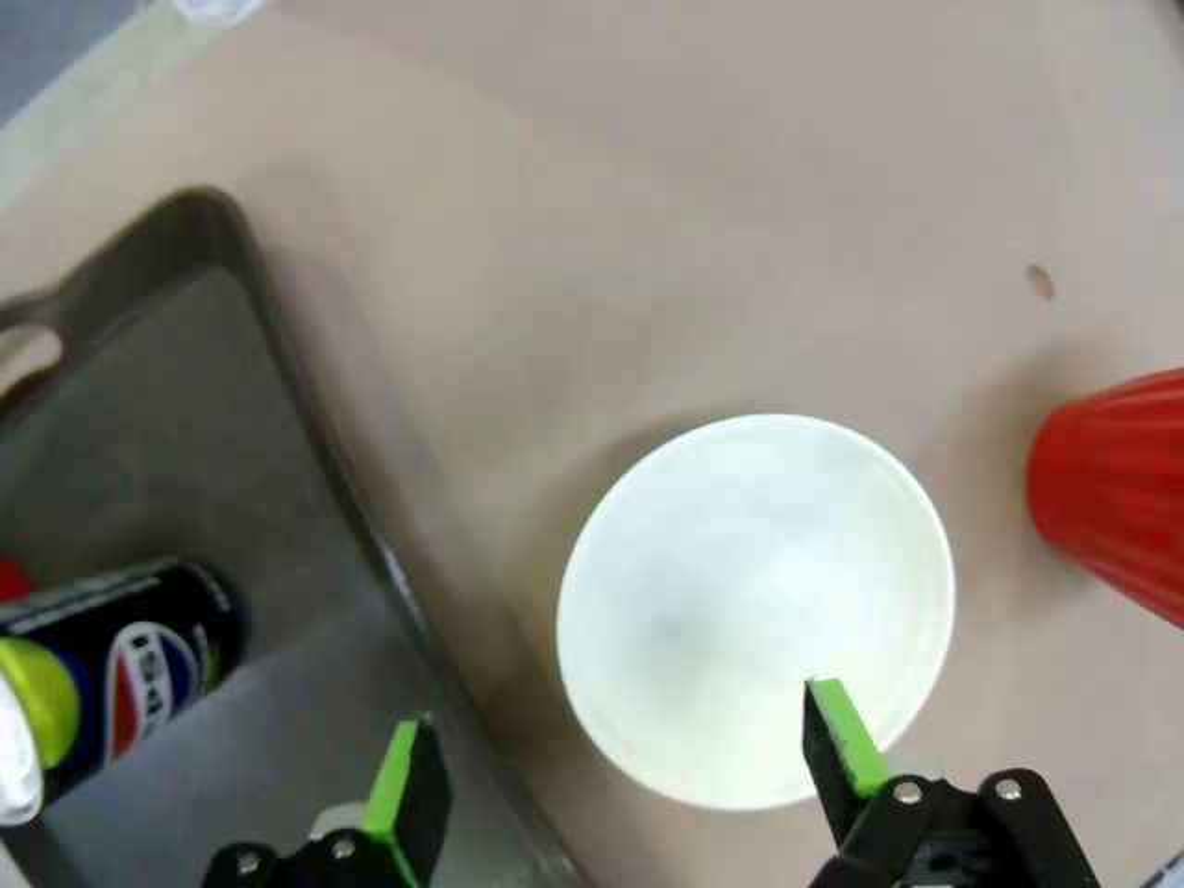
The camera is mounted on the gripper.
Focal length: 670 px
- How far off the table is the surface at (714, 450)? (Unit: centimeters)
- 5.0 cm
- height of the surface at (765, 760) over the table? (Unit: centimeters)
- 4.2 cm
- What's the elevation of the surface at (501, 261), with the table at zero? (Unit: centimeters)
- 0.0 cm
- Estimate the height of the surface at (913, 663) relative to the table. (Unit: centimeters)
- 4.9 cm
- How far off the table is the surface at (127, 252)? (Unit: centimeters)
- 2.1 cm
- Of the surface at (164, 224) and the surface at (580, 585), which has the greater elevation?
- The surface at (580, 585)
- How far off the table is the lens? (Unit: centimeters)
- 21.6 cm
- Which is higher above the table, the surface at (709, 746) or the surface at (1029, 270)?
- The surface at (709, 746)
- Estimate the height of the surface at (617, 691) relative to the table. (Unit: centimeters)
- 4.3 cm
